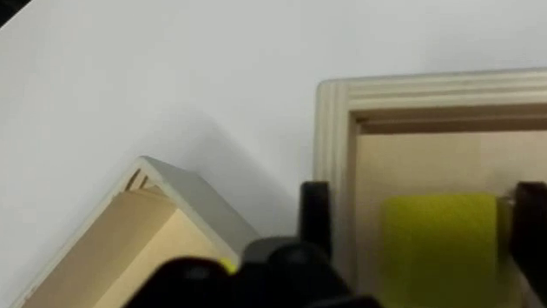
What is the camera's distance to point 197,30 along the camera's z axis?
36.8 centimetres

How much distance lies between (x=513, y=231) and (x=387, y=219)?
3.4 centimetres

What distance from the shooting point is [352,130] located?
0.182 meters

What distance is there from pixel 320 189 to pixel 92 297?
0.727 ft

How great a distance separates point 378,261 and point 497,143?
4.7 cm

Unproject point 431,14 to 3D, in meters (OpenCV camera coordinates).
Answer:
(0.082, -0.072, 0.325)

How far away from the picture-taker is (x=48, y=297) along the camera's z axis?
306 mm

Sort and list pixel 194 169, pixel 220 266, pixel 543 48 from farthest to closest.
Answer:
pixel 194 169
pixel 543 48
pixel 220 266

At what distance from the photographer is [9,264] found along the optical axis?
0.380 meters

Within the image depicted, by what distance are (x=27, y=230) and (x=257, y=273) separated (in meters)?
0.292

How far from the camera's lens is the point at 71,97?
0.387 metres

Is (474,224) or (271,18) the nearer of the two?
(474,224)

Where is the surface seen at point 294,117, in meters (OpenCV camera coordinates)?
(0.012, -0.020, 0.339)

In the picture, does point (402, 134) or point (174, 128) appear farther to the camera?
point (174, 128)

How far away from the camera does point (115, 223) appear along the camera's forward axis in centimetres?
30.1

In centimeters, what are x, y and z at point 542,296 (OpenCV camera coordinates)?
(6.3, 3.3, 14.7)

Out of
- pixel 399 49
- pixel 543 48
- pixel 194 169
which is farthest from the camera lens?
pixel 194 169

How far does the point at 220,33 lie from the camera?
36.2 centimetres

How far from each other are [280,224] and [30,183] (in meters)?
0.158

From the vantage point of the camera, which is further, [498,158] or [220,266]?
[498,158]

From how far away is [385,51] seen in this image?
32.9 cm

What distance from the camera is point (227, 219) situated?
1.011 feet

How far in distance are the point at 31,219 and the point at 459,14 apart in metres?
0.267
